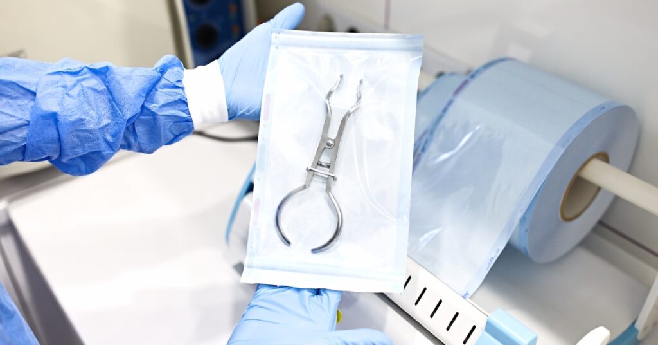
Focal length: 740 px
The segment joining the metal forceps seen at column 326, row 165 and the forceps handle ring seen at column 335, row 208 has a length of 4.2cm.
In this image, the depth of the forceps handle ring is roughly 71.1cm.
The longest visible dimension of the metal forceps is 17.3cm.
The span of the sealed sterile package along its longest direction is 24.8cm.
